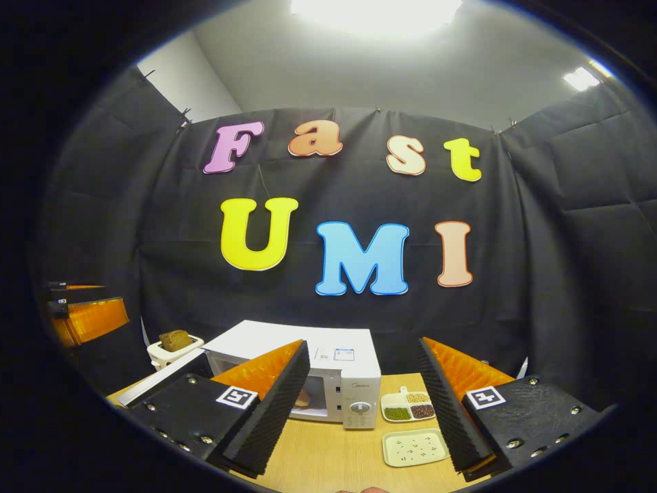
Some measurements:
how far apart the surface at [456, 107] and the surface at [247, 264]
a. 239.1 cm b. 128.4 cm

a. 239.1 cm

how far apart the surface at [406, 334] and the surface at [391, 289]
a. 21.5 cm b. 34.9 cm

a. 21.5 cm

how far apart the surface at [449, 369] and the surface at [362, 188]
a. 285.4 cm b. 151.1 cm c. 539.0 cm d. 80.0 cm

d. 80.0 cm

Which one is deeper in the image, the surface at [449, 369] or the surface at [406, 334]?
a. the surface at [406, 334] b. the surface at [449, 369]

a. the surface at [406, 334]

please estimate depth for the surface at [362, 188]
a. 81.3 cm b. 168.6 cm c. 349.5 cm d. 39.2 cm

a. 81.3 cm

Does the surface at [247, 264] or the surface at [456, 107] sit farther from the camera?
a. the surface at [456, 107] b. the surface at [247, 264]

a. the surface at [456, 107]

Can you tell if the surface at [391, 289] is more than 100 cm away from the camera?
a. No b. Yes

a. No

